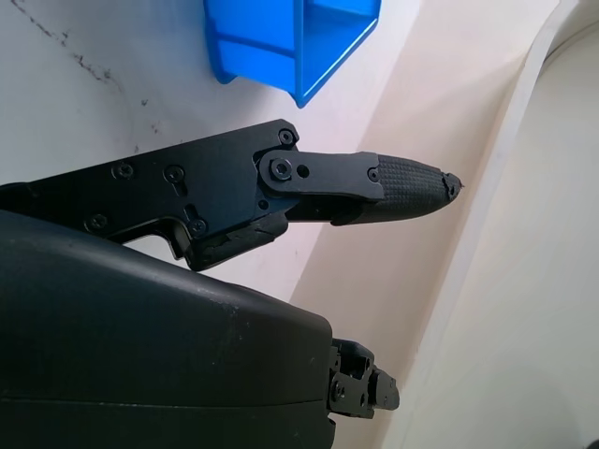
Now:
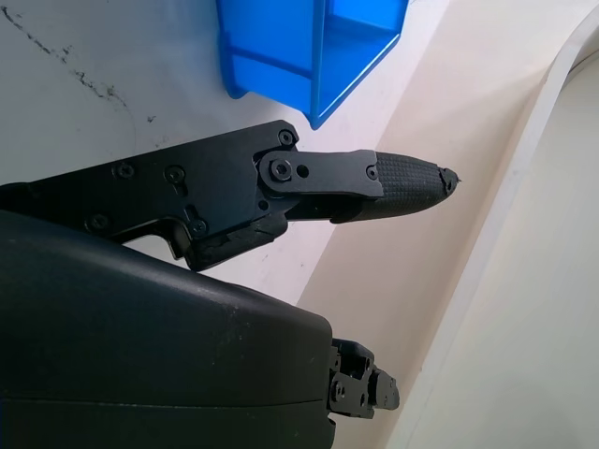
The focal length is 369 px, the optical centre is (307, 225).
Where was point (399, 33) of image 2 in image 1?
[376, 17]
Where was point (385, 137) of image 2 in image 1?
[370, 128]
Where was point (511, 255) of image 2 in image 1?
[499, 237]
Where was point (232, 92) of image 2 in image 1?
[220, 77]
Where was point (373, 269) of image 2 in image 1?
[366, 257]
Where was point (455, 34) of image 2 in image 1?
[434, 24]
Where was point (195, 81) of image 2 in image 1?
[185, 67]
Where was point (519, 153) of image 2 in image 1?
[502, 137]
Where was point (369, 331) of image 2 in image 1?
[365, 318]
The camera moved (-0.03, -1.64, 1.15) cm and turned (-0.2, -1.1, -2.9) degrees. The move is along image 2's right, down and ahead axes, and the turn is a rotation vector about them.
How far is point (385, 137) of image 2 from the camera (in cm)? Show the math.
Same point in image 1: (370, 128)
Lens distortion: small
With the camera's turn undone = (370, 128) rotated by (0.2, 1.1, 2.9) degrees = (382, 130)
Parallax in y = 130 - 137 = -7 px, too small to triangulate
Depth ≈ 68.3 cm
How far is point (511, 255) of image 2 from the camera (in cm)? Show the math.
Same point in image 1: (499, 237)
Lens distortion: small
With the camera's turn undone = (499, 237) rotated by (0.2, 1.1, 2.9) degrees = (507, 246)
Parallax in y = 246 - 255 = -9 px, too small to triangulate
Depth ≈ 67.5 cm
